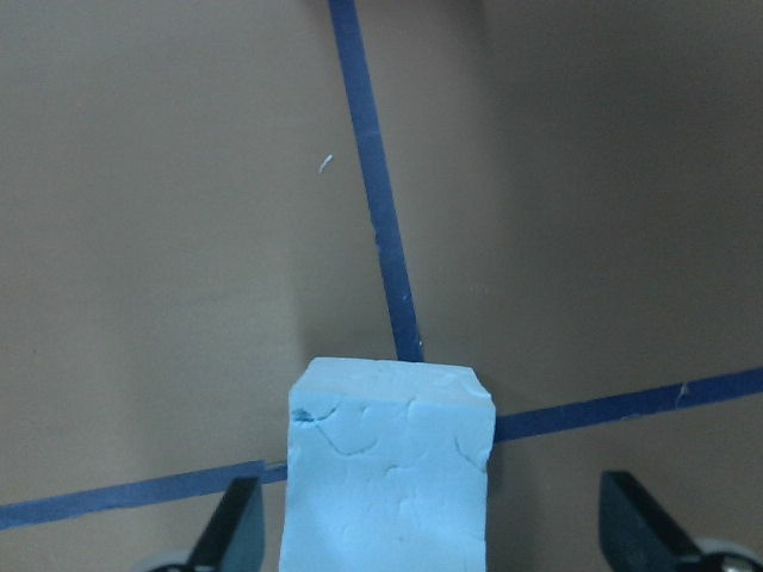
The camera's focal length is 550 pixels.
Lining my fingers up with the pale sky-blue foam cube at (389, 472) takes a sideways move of 0.4 inches left.
